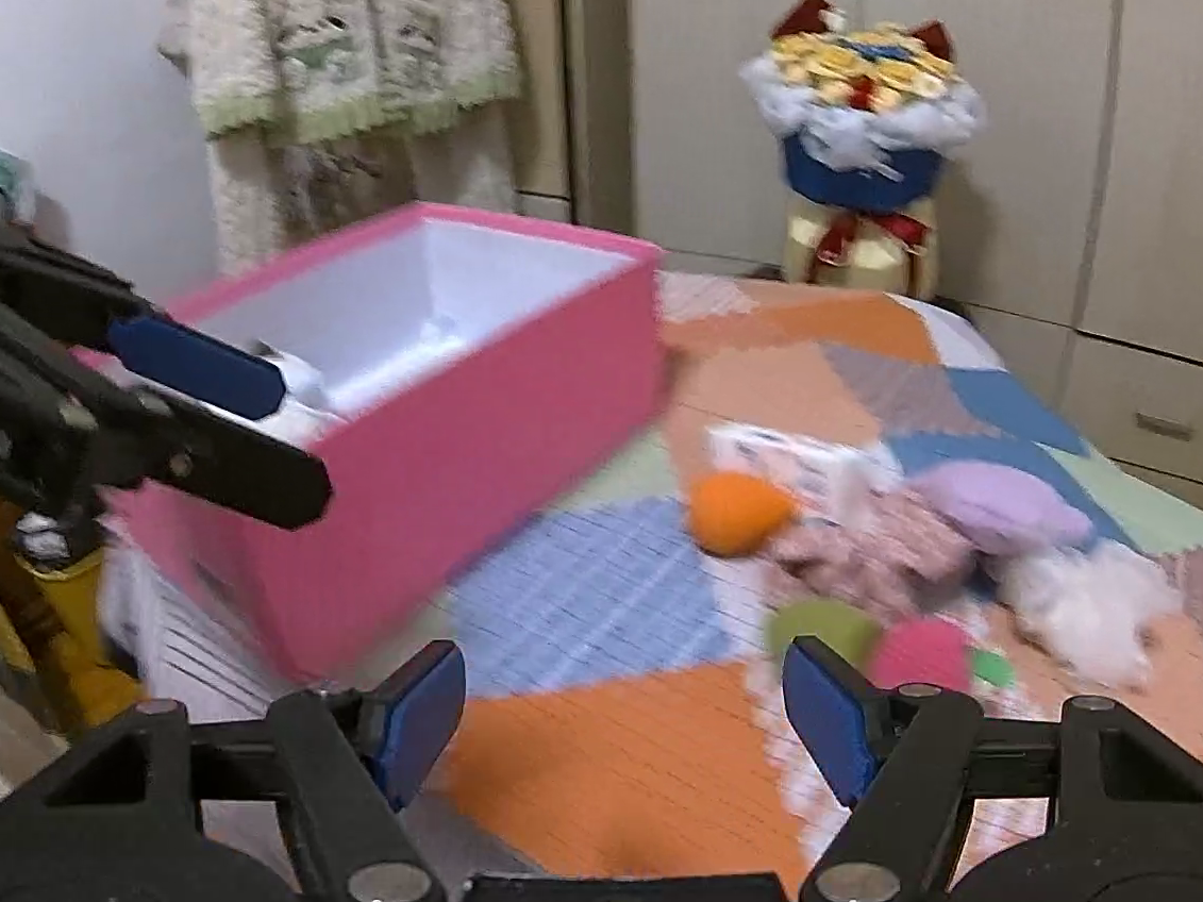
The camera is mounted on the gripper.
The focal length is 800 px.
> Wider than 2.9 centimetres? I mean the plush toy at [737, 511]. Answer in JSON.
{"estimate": true}
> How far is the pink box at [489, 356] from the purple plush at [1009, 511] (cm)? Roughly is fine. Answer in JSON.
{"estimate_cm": 24}
